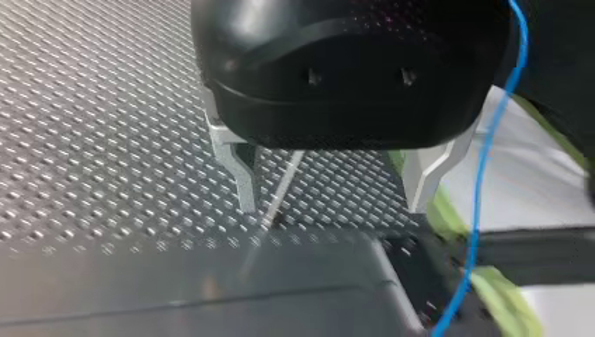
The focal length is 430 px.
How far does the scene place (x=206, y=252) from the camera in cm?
35.9

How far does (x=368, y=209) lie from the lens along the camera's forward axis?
46.7 centimetres

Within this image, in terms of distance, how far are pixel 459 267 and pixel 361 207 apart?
0.394 ft

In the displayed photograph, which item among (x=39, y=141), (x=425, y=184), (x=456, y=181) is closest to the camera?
(x=425, y=184)

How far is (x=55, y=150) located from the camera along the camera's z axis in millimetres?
381

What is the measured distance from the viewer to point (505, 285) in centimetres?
44.6

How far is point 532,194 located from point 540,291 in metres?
0.210

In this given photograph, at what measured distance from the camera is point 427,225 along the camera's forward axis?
0.482 m

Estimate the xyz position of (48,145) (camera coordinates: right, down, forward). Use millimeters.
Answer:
(-227, -33, 383)

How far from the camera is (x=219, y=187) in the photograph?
16.44 inches

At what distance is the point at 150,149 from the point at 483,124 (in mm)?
570

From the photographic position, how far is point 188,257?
1.145 ft

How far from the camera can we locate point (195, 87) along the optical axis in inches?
20.57

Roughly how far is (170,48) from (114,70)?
0.322ft

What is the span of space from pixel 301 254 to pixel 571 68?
745 millimetres

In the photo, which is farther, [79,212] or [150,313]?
[79,212]

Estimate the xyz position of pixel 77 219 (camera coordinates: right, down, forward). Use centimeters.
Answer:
(-17.8, 3.0, 34.0)

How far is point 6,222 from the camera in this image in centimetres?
31.8

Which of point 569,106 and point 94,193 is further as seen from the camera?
point 569,106

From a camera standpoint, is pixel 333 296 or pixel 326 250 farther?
pixel 326 250

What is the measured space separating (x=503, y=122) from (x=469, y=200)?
302 millimetres

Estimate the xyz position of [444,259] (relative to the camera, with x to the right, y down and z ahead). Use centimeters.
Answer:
(15.0, 8.2, 45.2)

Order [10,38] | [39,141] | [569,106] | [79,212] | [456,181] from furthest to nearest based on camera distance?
[569,106]
[456,181]
[10,38]
[39,141]
[79,212]
